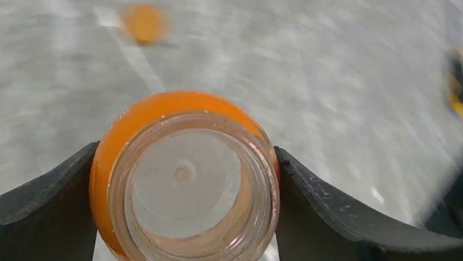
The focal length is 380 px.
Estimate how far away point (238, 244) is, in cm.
12.2
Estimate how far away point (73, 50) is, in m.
0.346
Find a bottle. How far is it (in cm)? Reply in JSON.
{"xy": [183, 194], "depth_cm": 12.9}
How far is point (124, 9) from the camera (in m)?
0.376
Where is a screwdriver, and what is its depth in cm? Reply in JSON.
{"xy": [459, 84], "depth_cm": 61.1}
